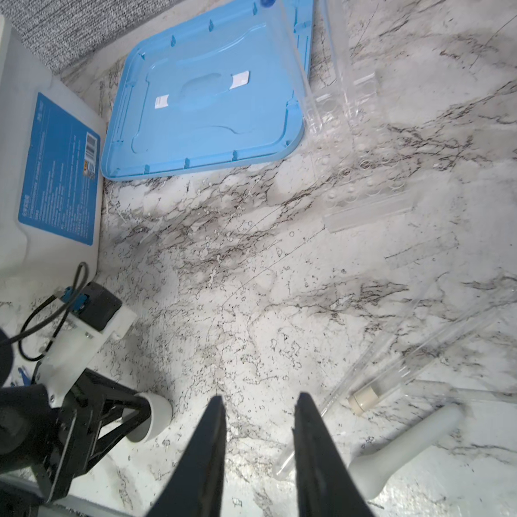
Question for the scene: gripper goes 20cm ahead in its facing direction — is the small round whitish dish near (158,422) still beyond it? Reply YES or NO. NO
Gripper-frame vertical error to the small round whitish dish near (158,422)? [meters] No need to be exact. down by 0.20
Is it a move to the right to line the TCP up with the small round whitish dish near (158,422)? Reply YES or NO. NO
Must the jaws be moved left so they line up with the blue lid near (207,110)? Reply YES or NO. YES
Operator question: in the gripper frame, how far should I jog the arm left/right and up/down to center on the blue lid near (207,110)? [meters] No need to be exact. left by 0.06, up by 0.07
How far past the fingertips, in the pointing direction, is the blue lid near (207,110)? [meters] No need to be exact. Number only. 0.38
